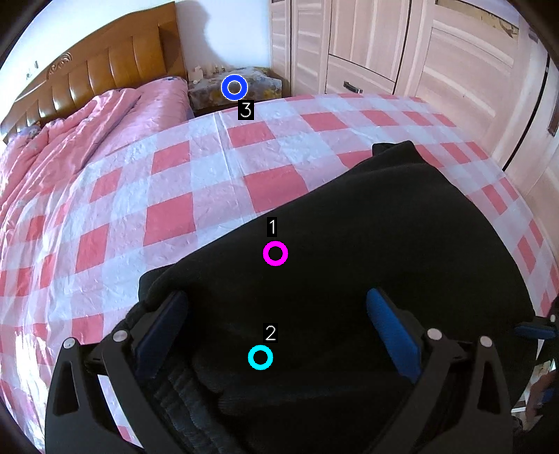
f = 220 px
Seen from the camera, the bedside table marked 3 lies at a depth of 104.3 centimetres.
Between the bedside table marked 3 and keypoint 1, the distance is 128.5 centimetres.
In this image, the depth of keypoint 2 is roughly 9.5 centimetres.
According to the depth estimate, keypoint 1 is 11.1 centimetres from the camera.
